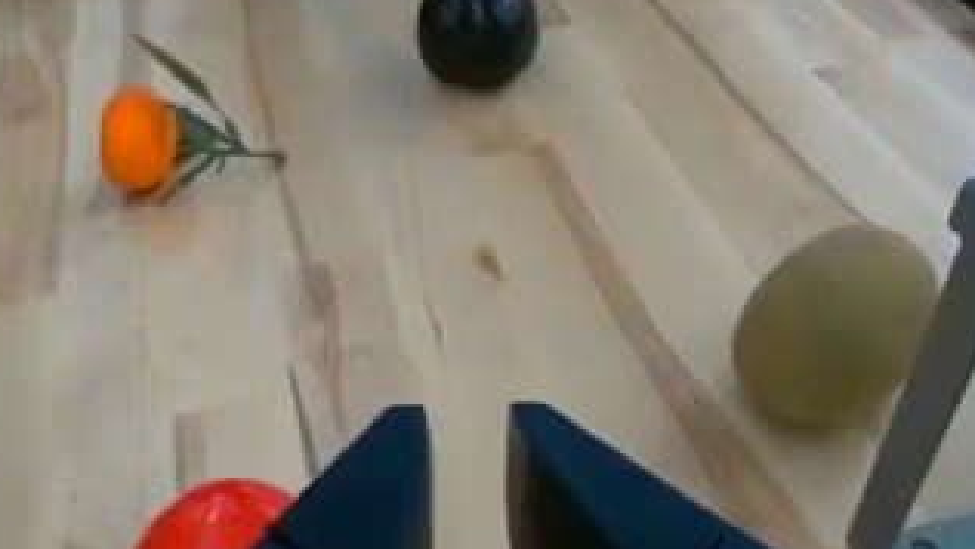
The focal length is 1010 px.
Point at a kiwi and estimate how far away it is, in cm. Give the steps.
Location: (840, 306)
Edges: (786, 419), (881, 229)
Size in the image = sqrt((881 - 786)^2 + (419 - 229)^2) = 212 px
Physical size ≈ 6.7 cm
Distance = focal length * physical size / size in the image = 1010 * 6.7 / 212 = 31.9 cm
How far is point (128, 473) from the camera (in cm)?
33.8
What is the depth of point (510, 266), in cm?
39.2
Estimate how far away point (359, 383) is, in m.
0.36
